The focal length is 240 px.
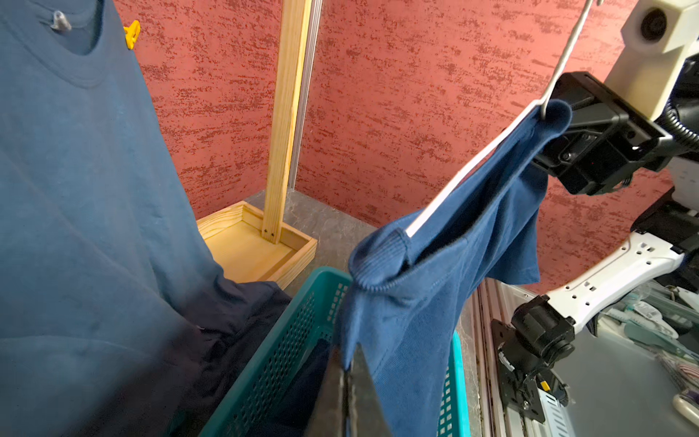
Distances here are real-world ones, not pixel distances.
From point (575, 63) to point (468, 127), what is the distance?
0.775ft

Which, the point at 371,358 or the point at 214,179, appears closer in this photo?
the point at 371,358

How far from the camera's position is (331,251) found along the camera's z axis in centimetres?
66.6

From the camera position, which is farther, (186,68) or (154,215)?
(186,68)

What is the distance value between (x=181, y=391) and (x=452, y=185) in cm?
24.4

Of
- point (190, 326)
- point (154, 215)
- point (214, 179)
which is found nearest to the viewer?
point (190, 326)

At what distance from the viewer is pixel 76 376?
12.7 cm

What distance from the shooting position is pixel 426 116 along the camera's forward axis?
70.3 centimetres

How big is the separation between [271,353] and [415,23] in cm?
76.0

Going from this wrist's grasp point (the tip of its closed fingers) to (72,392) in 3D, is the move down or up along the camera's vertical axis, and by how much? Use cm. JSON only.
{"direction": "down", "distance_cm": 3.4}

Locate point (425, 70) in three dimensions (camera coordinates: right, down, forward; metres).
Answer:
(0.212, -0.371, 0.664)

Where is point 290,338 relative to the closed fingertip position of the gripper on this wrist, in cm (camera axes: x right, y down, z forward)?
(-8.3, 11.5, 26.4)

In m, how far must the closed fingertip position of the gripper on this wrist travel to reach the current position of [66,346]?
0.139

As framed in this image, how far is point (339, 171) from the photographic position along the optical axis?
869 mm

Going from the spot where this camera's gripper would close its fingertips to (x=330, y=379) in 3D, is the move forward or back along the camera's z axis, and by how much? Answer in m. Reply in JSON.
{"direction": "back", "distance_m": 0.020}

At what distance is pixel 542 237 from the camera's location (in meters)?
0.697

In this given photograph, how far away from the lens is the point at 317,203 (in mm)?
867

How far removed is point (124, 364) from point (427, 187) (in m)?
0.751

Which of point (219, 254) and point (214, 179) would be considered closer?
point (219, 254)

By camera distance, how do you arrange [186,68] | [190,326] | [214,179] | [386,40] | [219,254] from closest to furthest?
[190,326] → [186,68] → [219,254] → [214,179] → [386,40]

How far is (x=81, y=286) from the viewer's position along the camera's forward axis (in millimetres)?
121

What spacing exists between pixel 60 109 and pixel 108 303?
0.115 m

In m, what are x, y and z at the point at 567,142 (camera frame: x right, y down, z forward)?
(0.203, -0.065, 0.226)

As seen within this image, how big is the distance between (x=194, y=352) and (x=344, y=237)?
0.534 meters

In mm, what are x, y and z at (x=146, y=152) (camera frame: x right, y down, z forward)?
(-243, -73, 298)

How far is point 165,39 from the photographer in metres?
0.410

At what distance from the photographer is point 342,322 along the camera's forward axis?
8.2cm
